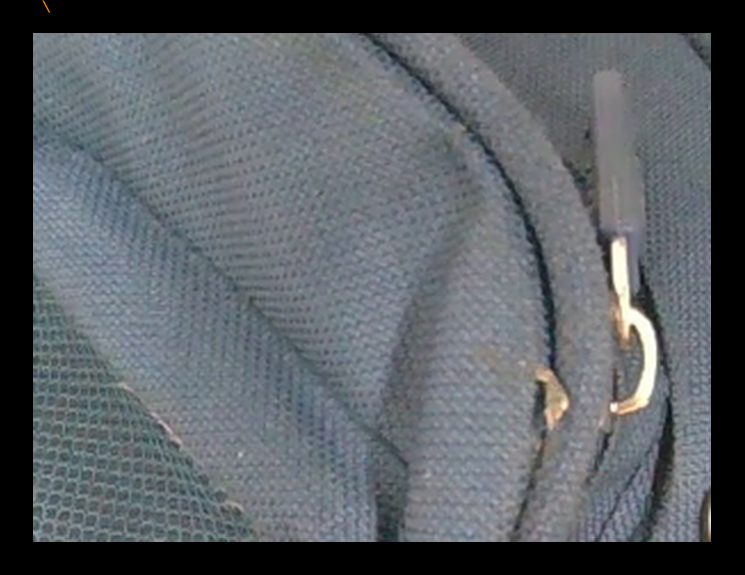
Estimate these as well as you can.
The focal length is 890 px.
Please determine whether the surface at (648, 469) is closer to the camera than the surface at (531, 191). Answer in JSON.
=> {"value": false}
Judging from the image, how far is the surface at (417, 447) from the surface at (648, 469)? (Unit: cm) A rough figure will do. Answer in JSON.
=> {"value_cm": 3}
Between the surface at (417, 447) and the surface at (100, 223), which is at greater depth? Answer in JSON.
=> {"value": "surface at (100, 223)"}
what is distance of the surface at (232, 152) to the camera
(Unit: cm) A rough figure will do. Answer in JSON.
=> {"value_cm": 8}
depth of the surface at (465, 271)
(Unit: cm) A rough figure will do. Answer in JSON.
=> {"value_cm": 7}
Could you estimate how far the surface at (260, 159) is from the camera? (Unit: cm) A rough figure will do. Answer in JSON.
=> {"value_cm": 8}
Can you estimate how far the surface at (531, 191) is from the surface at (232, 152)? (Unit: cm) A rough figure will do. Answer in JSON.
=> {"value_cm": 3}
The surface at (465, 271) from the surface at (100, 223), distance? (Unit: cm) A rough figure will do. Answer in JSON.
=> {"value_cm": 4}
